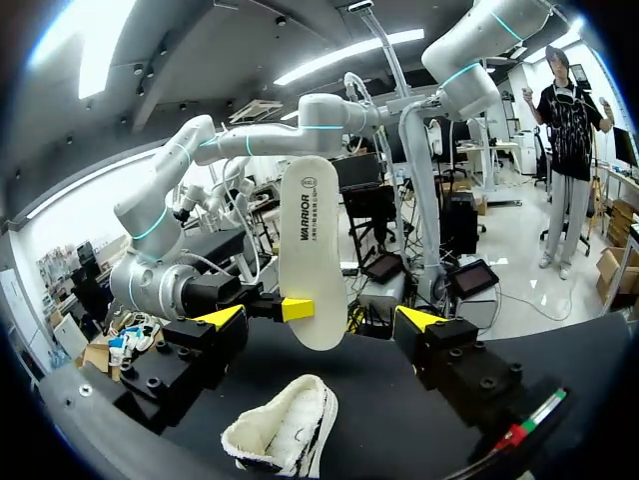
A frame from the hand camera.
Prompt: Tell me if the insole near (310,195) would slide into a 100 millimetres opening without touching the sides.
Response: yes

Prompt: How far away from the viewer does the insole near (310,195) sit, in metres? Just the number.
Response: 0.235

